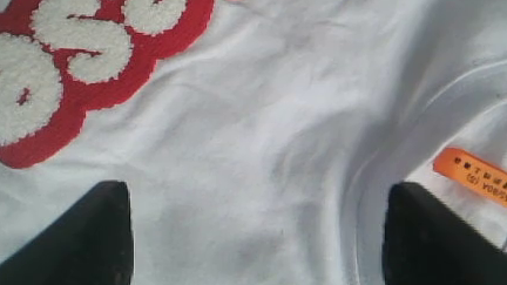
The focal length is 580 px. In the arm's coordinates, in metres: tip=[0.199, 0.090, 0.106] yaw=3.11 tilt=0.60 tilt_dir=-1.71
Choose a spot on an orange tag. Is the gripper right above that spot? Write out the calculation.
Orange tag: pixel (458, 164)
Spot straight below the gripper: (231, 211)
Error right in the picture ≈ 0.095 m
Error up in the picture ≈ 0.021 m
Picture right, in the arm's axes = (cos(yaw), sin(yaw)) = (cos(3.11), sin(3.11)) = (-1.000, 0.032)
Picture up, in the arm's axes = (-sin(yaw), cos(yaw)) = (-0.032, -1.000)
Move = error right × picture right + error up × picture up = 0.095 × (-1.000, 0.032) + 0.021 × (-0.032, -1.000) = (-0.096, -0.018) m
New position = tip + move = (0.199, 0.090) + (-0.096, -0.018) = (0.103, 0.072) m
Distance to move = √((-0.096)² + (-0.018)²) = 0.098 m
Lined up (within 0.02 m)? 0.098 ≥ 0.02, so no
